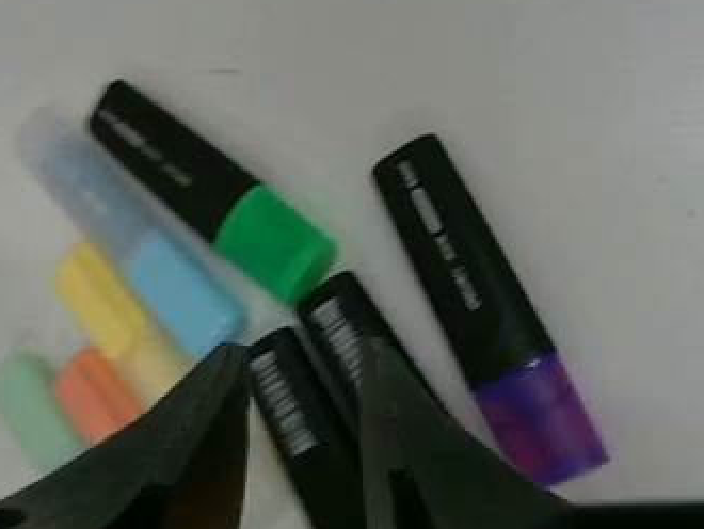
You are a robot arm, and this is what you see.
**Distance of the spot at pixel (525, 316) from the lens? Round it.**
9 in.

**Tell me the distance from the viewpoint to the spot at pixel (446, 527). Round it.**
3 in.

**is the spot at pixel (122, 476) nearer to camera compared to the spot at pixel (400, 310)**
Yes.

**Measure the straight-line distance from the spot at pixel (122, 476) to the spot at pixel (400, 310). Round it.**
7 in.

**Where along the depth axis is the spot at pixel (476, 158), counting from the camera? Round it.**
10 in.

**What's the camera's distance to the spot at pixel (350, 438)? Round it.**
10 in.

